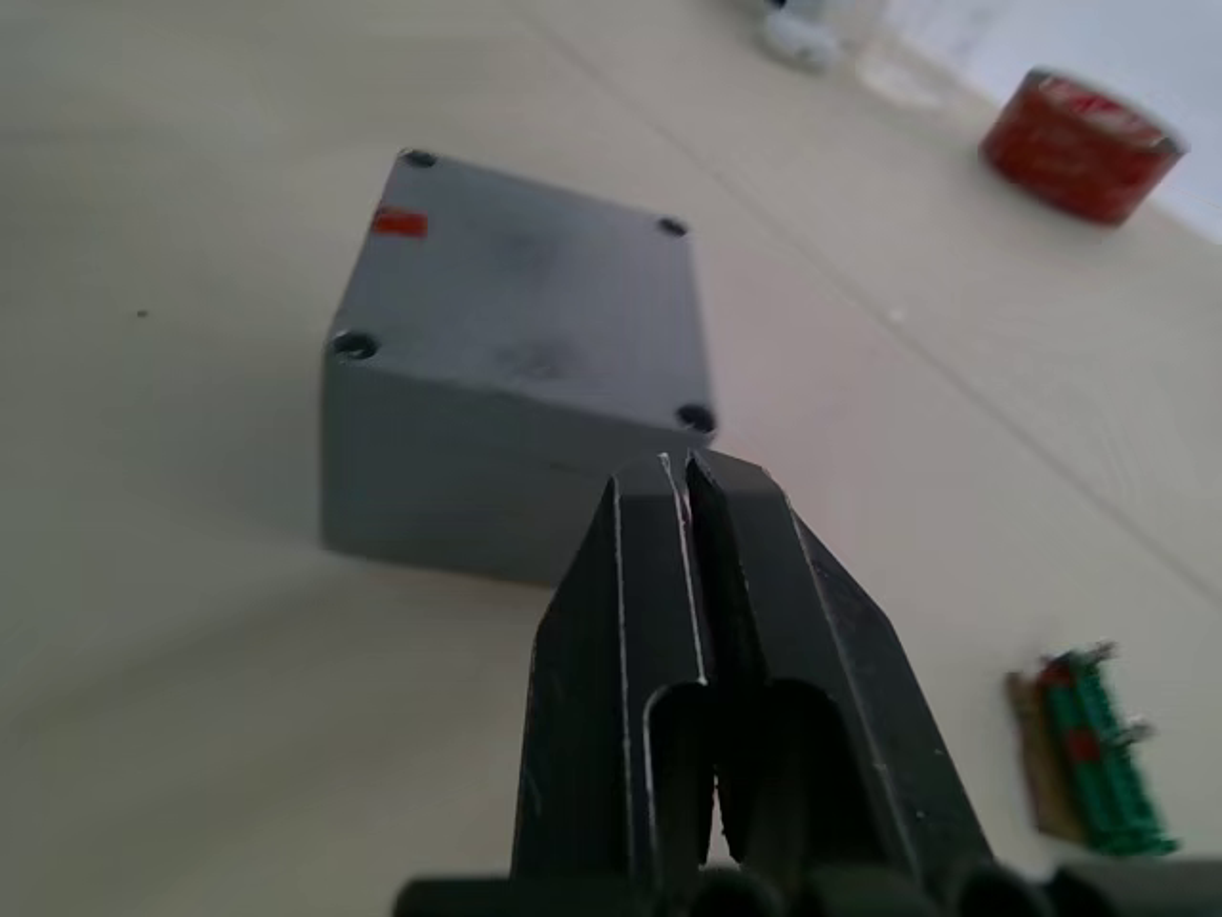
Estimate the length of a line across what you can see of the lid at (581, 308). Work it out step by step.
Actual span: about 7.5 cm
Edge pixels: (361, 250), (702, 341)
Span in pixels = sqrt((702 - 361)^2 + (341 - 250)^2) = 353 px
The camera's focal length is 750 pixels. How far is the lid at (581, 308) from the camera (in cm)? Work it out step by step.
Depth = focal length * actual span / span in pixels = 750 * 7.5 / 353 = 15.9 cm
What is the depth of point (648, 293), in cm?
17.4
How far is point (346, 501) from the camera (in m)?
0.159
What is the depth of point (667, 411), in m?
0.145
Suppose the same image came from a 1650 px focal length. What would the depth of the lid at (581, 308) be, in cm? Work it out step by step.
Depth = focal length * actual span / span in pixels = 1650 * 7.5 / 353 = 35.1 cm
